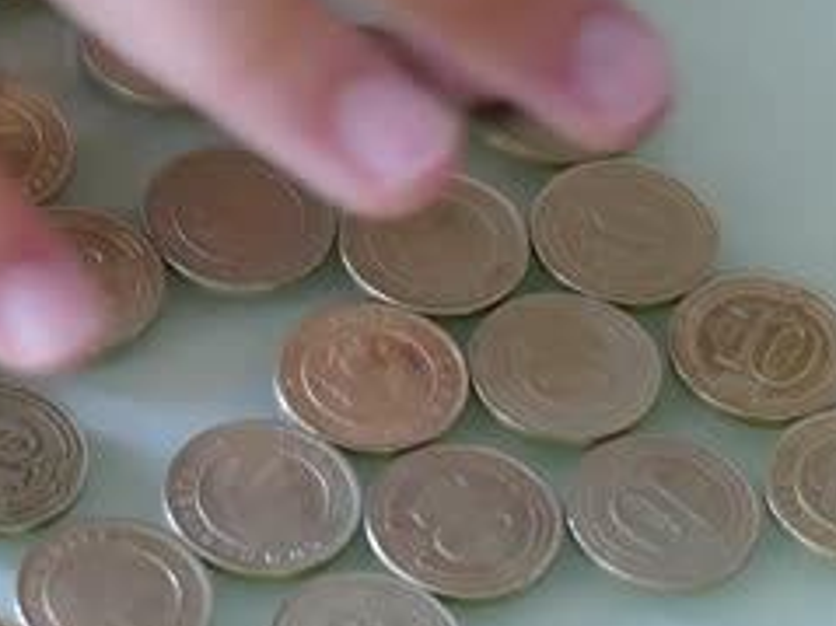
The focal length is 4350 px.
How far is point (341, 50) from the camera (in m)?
0.390
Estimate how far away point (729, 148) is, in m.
0.459
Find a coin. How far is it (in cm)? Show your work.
Location: (264, 498)
Endpoints: (166, 480), (358, 515)
Span in pixels = sqrt((358 - 166)**2 + (515 - 480)**2) = 195 px
Real span ~ 1.9 cm
Distance = focal length * real span / span in pixels = 4350 * 1.9 / 195 = 42.4 cm
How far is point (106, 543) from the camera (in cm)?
41.3
